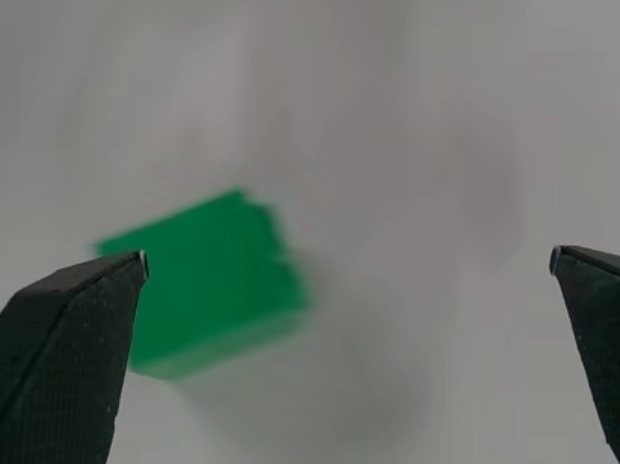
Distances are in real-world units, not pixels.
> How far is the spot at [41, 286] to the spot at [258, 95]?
The Euclidean distance from the spot at [41, 286] to the spot at [258, 95] measures 5.2in.
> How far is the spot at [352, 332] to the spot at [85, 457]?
The Euclidean distance from the spot at [352, 332] to the spot at [85, 457] measures 3.9in.
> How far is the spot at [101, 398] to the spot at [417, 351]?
The Euclidean distance from the spot at [101, 398] to the spot at [417, 351] measures 3.9in.
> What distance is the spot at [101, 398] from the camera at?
In this image, the depth of the spot at [101, 398] is roughly 3.3in.
